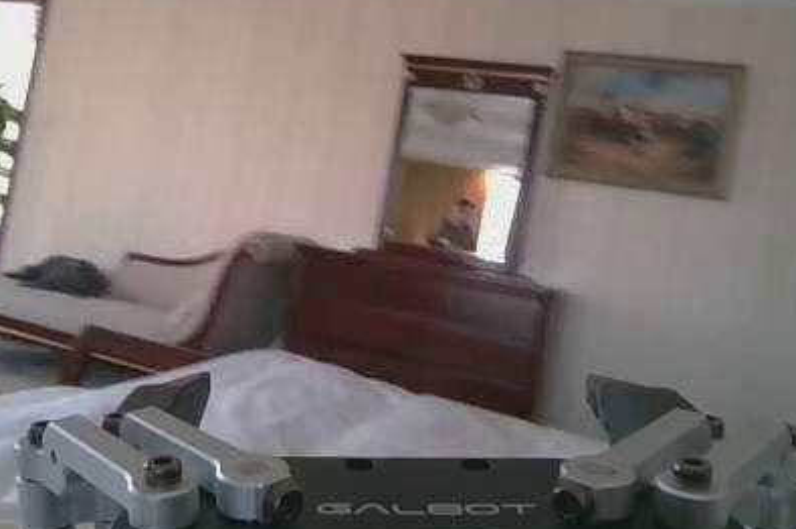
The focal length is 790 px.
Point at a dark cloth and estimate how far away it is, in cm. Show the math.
Position in the image: (61, 273)
Edge pixels: (24, 267), (108, 282)
Size in the image = √((108 − 24)² + (282 − 267)²) = 85 px
Physical size ≈ 43.4 cm
Depth = focal length × physical size / size in the image = 790 × 43.4 / 85 = 403.4 cm
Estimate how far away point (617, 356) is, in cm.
347.1
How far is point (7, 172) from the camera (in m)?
4.614
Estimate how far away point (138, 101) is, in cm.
436.3
